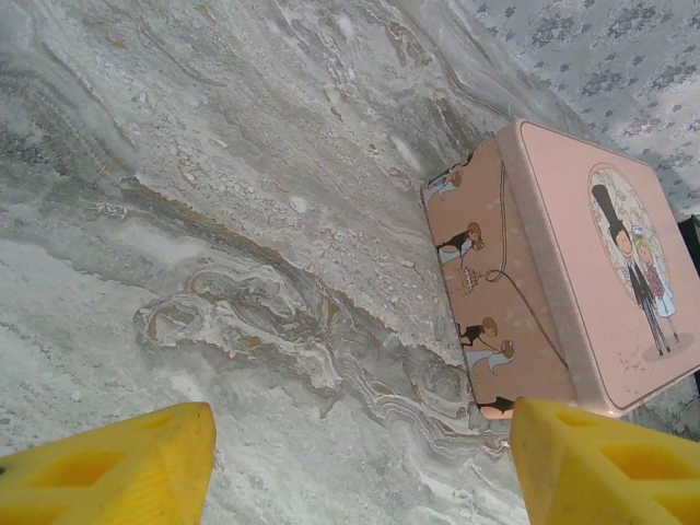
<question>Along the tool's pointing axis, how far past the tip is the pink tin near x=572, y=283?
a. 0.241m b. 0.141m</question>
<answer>b</answer>
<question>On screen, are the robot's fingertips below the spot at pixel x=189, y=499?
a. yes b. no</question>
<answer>b</answer>
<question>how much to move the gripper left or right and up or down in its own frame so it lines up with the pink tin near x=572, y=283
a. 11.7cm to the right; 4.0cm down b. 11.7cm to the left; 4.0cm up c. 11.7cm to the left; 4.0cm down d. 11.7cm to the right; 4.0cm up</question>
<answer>a</answer>
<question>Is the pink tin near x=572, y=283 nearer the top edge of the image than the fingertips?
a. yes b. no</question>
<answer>a</answer>
